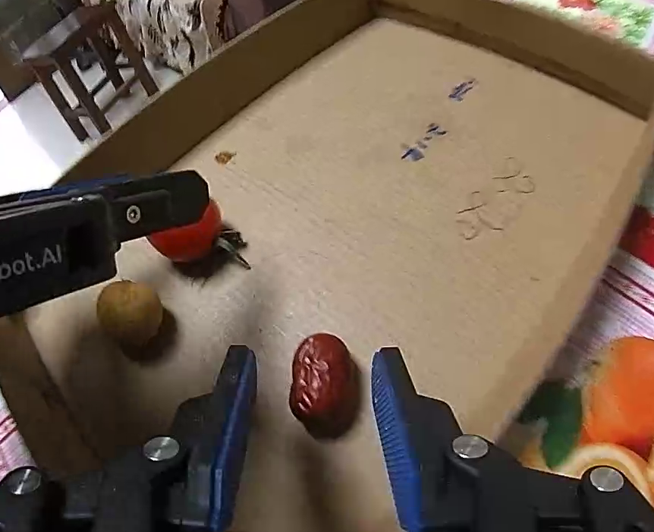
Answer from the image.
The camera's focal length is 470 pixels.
So how far away from us is the point at [539, 298] in this picture?
=> It's about 16.3 cm away.
Give an estimate of the distance between the point at [410, 37] and the point at [248, 94].
=> It comes to 10.8 cm.
Check which of the point at [248, 94] and the point at [2, 410] is farther from the camera.
=> The point at [248, 94] is more distant.
the camera and the point at [410, 37] less than 60 cm apart?
=> Yep.
Which of these two is further from the camera: the point at [562, 146], the point at [536, 300]?
=> The point at [562, 146] is farther.
What's the depth of the point at [256, 329] in this frame?
=> 17.8 cm.
